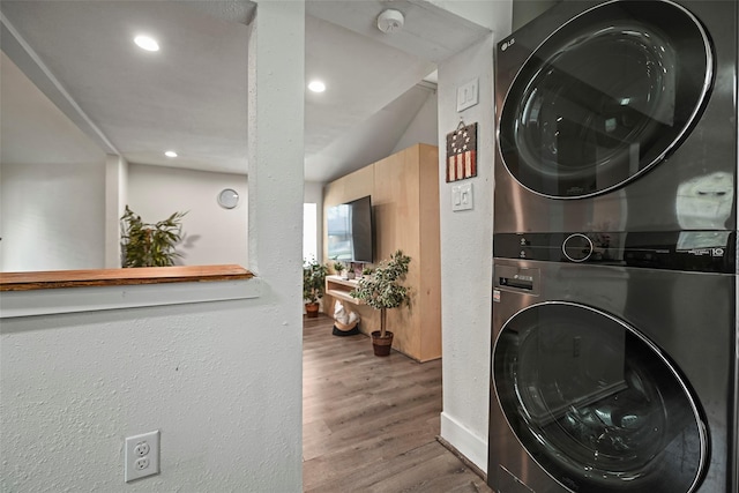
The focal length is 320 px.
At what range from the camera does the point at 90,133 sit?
3.03 metres

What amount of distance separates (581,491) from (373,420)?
47.2 inches

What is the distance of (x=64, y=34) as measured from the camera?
1620mm

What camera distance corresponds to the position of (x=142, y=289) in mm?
931

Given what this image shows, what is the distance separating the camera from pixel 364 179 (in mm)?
3955

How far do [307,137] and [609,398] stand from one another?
3.15 metres

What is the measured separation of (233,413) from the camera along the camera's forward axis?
1.06m

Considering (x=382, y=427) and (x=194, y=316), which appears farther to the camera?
(x=382, y=427)

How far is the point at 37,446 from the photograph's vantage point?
85 centimetres

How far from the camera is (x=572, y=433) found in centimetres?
104

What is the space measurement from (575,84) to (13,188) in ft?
19.1

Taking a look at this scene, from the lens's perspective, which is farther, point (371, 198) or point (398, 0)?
point (371, 198)

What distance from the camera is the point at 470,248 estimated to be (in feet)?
5.07

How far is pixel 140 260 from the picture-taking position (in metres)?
4.10

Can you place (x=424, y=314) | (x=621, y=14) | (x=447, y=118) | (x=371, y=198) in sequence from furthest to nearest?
(x=371, y=198), (x=424, y=314), (x=447, y=118), (x=621, y=14)

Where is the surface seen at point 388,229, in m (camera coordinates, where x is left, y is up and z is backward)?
(-0.21, 0.19, -3.51)

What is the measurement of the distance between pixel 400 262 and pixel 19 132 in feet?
14.2

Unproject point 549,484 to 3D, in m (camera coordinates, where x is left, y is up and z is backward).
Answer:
(-0.61, -0.81, -1.08)

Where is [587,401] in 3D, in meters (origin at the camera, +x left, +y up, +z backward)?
(-0.68, -0.49, -1.00)

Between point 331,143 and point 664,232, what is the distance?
351 cm

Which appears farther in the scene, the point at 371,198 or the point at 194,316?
the point at 371,198

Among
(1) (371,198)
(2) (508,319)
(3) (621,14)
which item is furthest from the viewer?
(1) (371,198)

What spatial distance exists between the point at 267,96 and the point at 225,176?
431 centimetres
